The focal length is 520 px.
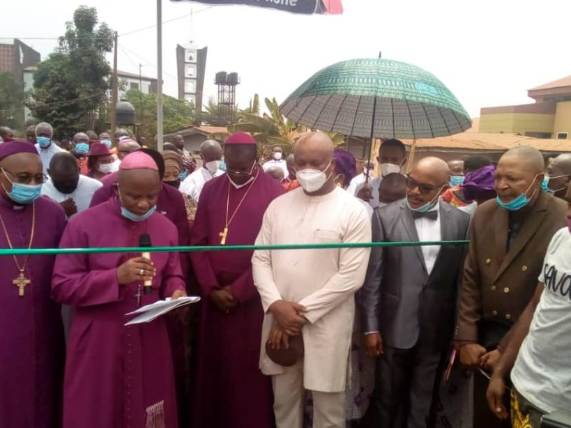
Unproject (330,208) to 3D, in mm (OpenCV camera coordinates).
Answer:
(283, -36, 3252)

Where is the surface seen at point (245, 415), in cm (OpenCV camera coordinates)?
(-28, 142, 364)

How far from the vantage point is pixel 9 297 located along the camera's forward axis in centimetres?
293

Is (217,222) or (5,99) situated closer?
(217,222)

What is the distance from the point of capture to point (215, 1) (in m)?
3.64

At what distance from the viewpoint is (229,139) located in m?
3.90

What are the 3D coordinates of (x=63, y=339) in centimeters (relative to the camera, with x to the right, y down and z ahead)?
(-136, 77, 320)

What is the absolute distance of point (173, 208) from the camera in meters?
4.06

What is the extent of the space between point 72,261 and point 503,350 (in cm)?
247

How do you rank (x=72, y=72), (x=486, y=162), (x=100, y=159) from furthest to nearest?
(x=72, y=72) → (x=100, y=159) → (x=486, y=162)

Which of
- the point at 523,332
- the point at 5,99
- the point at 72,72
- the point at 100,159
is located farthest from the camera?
the point at 5,99

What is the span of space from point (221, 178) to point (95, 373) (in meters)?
1.68

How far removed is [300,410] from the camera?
3395 millimetres

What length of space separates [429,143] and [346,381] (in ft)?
46.5

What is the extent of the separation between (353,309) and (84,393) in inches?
64.1

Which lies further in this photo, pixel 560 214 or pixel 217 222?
pixel 217 222

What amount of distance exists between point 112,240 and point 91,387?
80 centimetres

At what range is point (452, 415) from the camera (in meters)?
3.85

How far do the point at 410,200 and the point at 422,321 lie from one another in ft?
2.64

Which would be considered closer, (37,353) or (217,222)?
(37,353)

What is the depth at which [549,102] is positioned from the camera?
33031 millimetres

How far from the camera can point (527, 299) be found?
2.98m

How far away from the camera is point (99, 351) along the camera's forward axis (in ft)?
9.26
